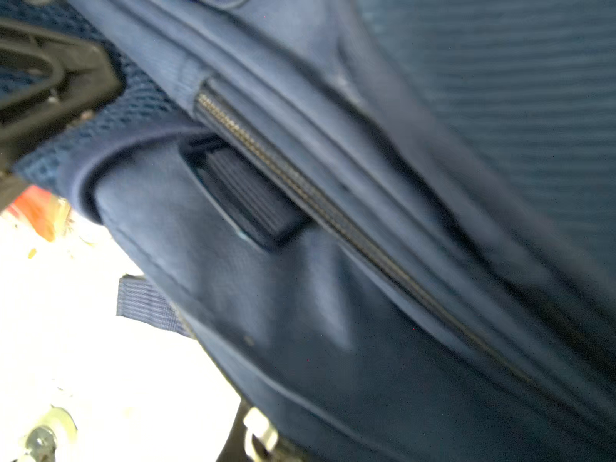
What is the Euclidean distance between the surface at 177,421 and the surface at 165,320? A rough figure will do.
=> 6 centimetres
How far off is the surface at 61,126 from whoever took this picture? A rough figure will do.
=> 6 centimetres
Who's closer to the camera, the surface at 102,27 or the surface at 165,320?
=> the surface at 102,27
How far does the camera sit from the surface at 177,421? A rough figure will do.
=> 15 centimetres
